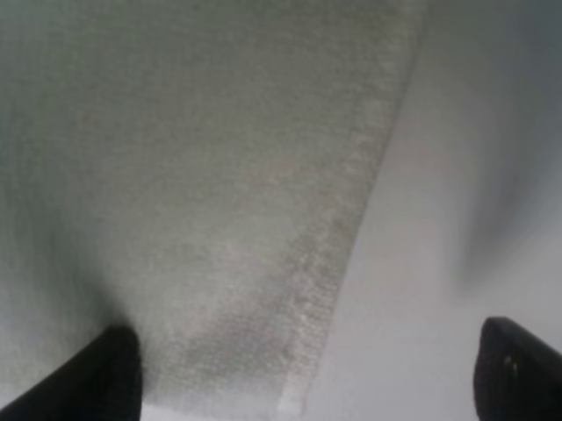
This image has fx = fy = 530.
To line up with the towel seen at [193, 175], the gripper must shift left.
